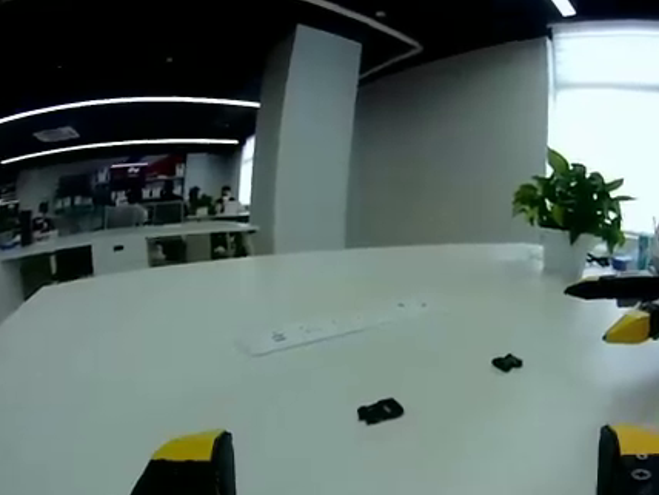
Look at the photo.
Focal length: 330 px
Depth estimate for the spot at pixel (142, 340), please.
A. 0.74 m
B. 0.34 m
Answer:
B
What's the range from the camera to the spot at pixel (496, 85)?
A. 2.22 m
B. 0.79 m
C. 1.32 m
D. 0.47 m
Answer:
A
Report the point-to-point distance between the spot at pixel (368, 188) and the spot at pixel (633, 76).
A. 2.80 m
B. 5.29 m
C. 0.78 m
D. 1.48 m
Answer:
A
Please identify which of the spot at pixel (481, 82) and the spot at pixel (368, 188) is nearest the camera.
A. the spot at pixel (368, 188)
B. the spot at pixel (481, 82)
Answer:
B
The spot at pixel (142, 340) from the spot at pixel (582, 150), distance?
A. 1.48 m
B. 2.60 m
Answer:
B
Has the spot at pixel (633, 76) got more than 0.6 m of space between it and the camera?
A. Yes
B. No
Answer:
A
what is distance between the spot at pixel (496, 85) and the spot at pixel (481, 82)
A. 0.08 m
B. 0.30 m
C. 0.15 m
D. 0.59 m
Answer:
C
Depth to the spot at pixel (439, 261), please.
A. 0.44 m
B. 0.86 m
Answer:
B
